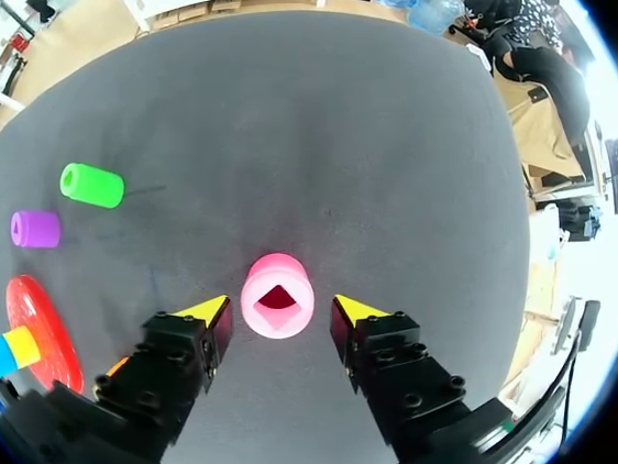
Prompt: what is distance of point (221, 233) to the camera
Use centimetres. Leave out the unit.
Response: 15.3

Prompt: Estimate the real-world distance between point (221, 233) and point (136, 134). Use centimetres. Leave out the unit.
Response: 11.5

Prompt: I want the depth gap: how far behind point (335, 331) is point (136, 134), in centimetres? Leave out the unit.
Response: 3.6

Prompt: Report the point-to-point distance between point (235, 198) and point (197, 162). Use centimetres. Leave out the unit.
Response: 4.1

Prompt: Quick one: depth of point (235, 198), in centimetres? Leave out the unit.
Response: 15.4

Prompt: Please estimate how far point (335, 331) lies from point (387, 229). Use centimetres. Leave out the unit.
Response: 9.3

